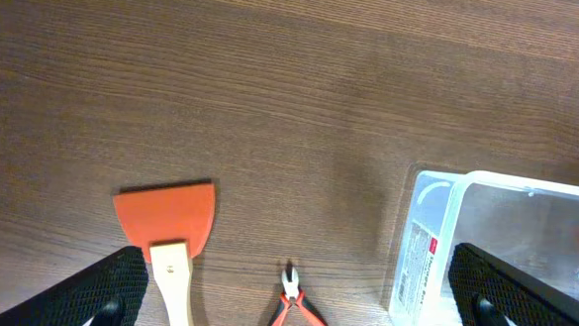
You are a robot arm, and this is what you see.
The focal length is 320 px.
**Question:** Name the horizontal direction in the image that the white label @ (422, 243) should be moved to align with the gripper.
**Answer:** Left.

**Question:** Which horizontal way, in image terms, does the container @ (530, 218) need to be moved to align with the gripper?
**Answer:** Left.

**Question:** Which way must the wooden handle @ (171, 260) move, left or right in the image, to line up with the gripper?
**Answer:** Right.

**Question:** Moving forward 200 mm, would the gripper's fingertips go farther than the wooden handle @ (171, 260)?
**Answer:** Yes.

